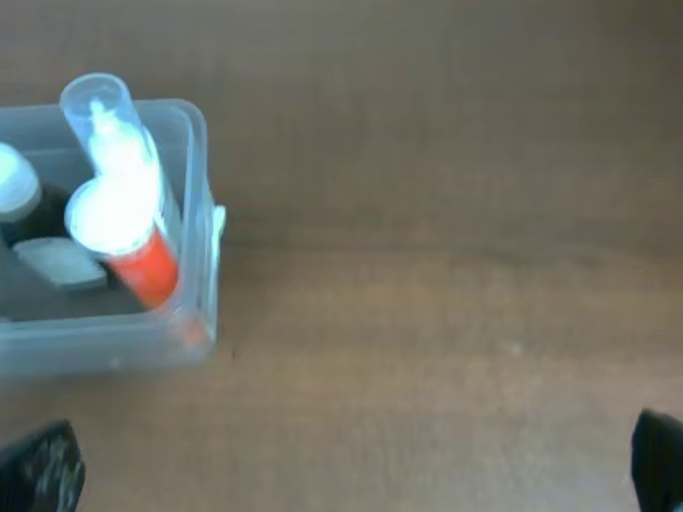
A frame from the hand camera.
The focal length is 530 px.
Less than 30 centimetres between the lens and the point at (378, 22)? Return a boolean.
False

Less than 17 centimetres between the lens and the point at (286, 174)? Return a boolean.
False

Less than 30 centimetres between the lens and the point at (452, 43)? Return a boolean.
False

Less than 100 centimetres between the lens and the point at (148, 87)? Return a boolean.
True

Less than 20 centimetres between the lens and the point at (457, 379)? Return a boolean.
False

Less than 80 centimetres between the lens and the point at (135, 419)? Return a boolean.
True

